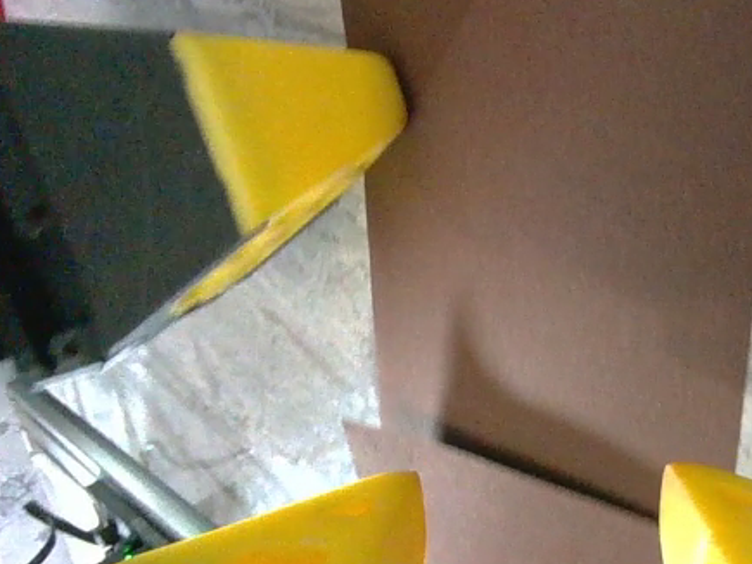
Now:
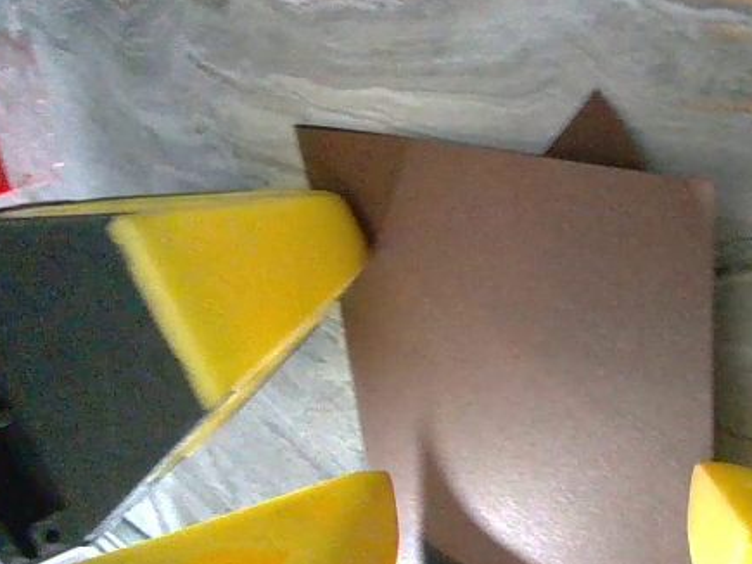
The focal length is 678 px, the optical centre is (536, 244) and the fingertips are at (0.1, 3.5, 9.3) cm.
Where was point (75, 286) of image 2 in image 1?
[127, 98]
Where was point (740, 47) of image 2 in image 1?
out of view
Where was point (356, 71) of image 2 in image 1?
out of view
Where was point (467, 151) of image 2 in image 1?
out of view
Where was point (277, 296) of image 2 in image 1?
[318, 142]
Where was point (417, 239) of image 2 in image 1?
[459, 97]
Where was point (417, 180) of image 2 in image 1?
[466, 33]
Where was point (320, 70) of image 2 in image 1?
out of view
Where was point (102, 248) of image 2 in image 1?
[160, 62]
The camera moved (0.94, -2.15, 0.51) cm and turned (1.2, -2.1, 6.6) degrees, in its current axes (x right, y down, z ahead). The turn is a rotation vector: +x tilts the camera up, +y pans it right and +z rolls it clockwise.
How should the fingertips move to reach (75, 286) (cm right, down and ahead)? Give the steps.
Match in image 1: (127, 98)
Lens distortion: small
Without the rotation = (127, 98) rotated by (-1.2, 2.1, -6.6) degrees = (149, 161)
Parallax in y = 161 - 286 = -125 px
Pixels from centre = 161 - 244 = -83 px
Depth = (focal length · move down - pixels from centre · move ahead) / parallax = (678 · (-2.15) - (-83) · 0.51) / (-125) = (-1457.7 - (-42.33)) / (-125) = -1415.37 / (-125) = 11.3 cm
Right of the camera = (x - centre x) · depth / focal length = (75 - 536) · 11.3 / 678 = -7.7 cm
Down from the camera = (y - centre y) · depth / focal length = (286 - 244) · 11.3 / 678 = 0.7 cm
Offset = (right, down, depth) - fingertips = (-7.7, 0.7, 11.3) - (0.1, 3.5, 9.3) = (-7.8, -2.8, 2.0) cm
Would closing now pinch that exact spot? no
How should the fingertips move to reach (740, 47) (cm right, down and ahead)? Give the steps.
Match in image 1: out of view, so can't triangulate
Depth by eye ≈ 7.6 cm
Right of the camera = (x - centre x) · depth / focal length = (740 - 536) · 7.6 / 678 = 2.3 cm
Down from the camera = (y - centre y) · depth / focal length = (47 - 244) · 7.6 / 678 = -2.2 cm
Offset = (right, down, depth) - fingertips = (2.3, -2.2, 7.6) - (0.1, 3.5, 9.3) = (2.2, -5.7, -1.7) cm
Would closing now pinch that exact spot? no
